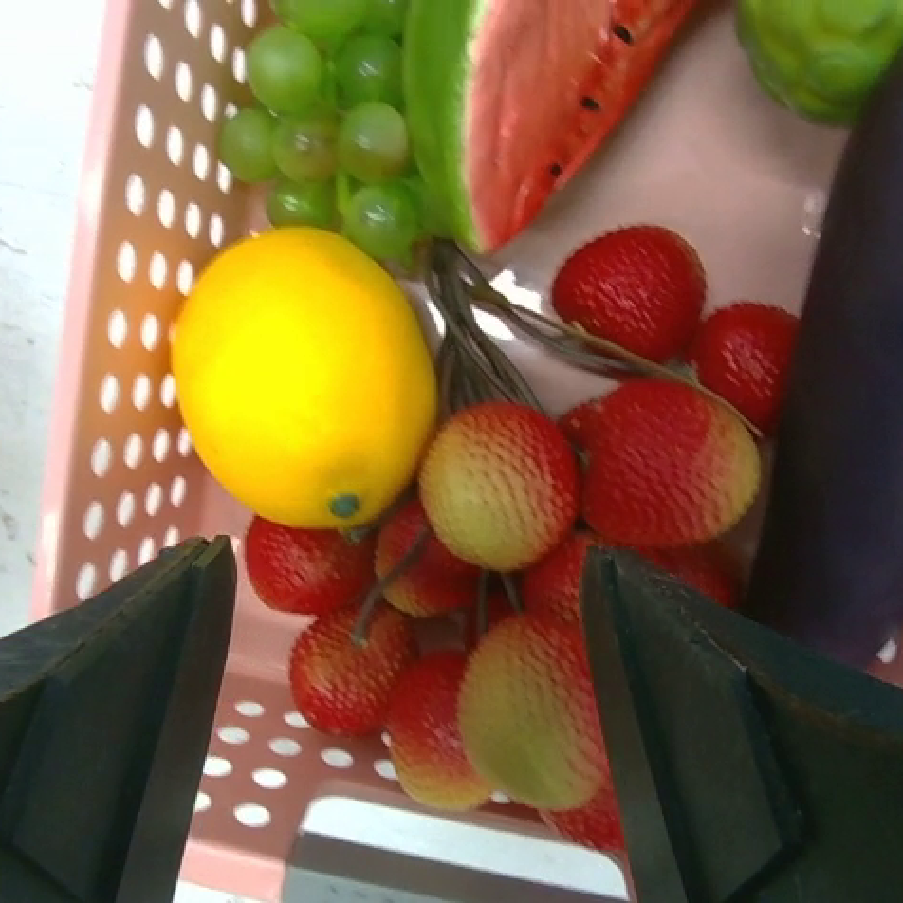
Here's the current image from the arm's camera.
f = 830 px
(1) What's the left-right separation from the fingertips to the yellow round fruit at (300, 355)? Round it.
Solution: Roughly 2 cm to the left.
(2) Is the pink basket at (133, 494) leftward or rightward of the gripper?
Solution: Looks like left.
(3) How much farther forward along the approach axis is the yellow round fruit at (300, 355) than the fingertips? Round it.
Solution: Roughly 5 cm.
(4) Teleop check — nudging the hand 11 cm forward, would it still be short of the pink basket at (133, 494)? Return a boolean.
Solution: false
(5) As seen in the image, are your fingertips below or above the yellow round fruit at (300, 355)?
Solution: In the image, the fingertips are below the yellow round fruit at (300, 355).
